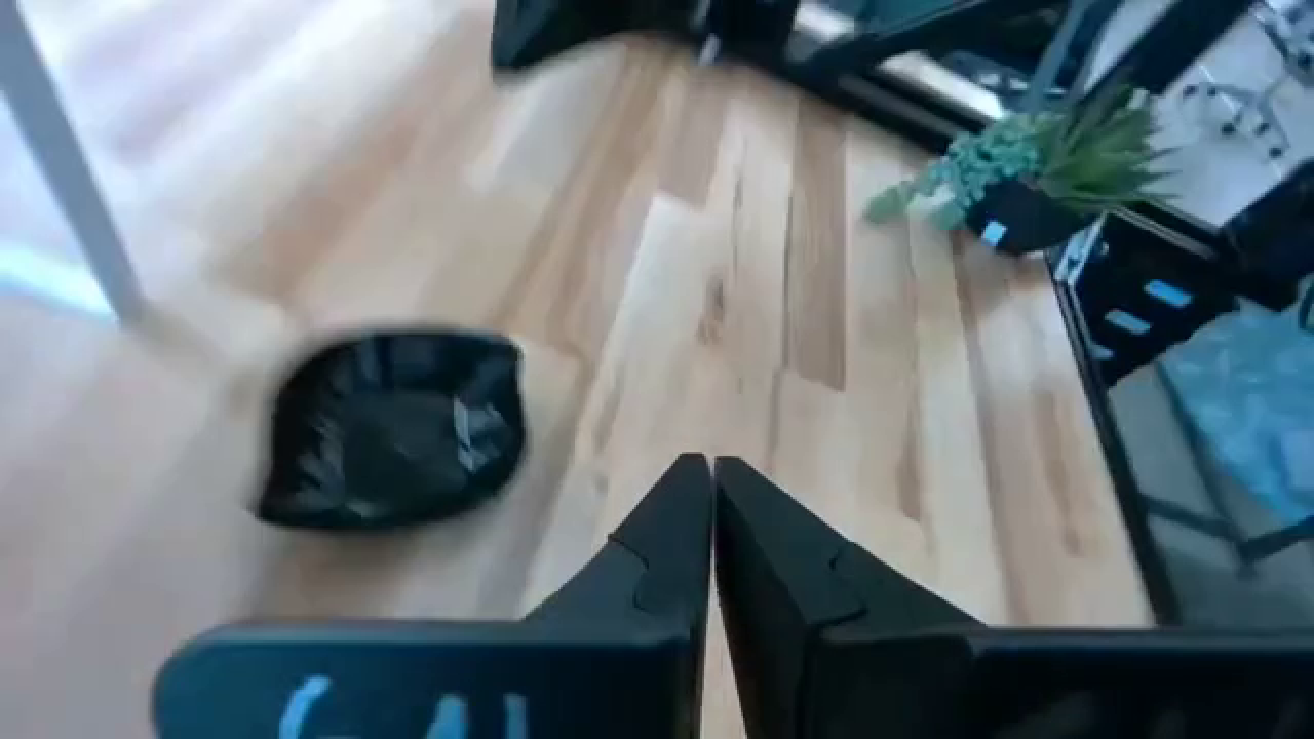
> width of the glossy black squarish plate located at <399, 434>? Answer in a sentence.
I'd estimate 8.6 cm.
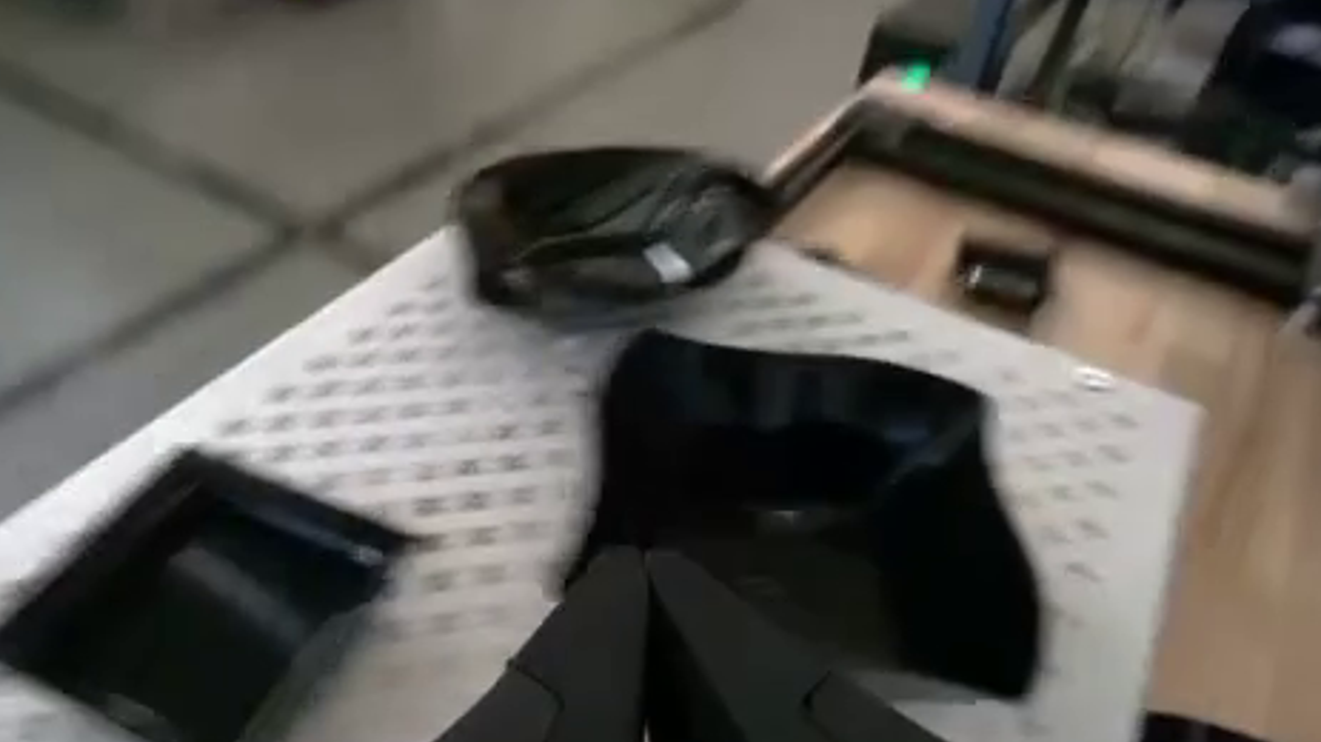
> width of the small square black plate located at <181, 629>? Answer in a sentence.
I'd estimate 5.6 cm.
